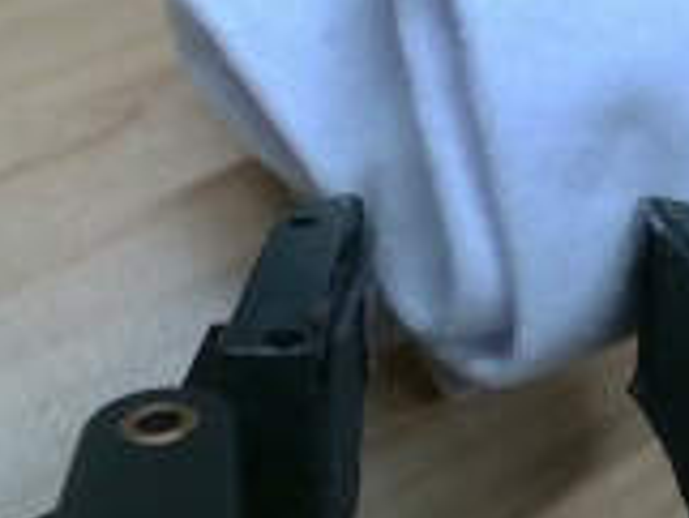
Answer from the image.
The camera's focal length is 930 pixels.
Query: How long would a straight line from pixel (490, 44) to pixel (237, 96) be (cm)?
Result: ~2.6 centimeters
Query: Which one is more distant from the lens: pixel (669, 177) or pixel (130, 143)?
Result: pixel (130, 143)
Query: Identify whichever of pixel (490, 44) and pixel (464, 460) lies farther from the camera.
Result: pixel (464, 460)
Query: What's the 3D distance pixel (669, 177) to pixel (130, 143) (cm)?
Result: ~7.3 centimeters
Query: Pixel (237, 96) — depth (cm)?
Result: ~9.6 centimeters
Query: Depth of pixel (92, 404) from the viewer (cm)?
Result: ~11.1 centimeters
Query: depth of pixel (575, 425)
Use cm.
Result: ~11.6 centimeters
